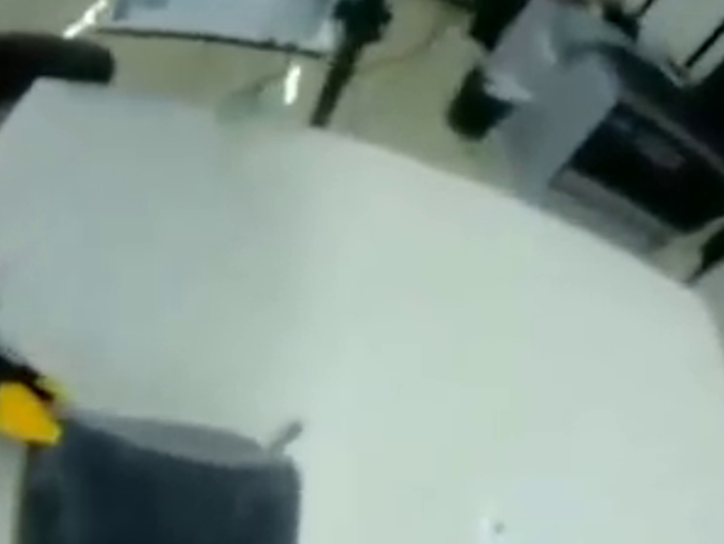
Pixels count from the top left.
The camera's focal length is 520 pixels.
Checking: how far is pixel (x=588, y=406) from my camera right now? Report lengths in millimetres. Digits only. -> 576
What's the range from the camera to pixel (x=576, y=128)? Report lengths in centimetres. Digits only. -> 215.1
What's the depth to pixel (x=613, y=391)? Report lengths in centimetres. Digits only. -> 61.2
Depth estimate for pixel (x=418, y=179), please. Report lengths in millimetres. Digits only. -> 702
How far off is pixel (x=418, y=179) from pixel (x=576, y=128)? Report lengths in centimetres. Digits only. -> 178.6
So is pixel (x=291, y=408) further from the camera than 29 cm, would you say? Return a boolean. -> true
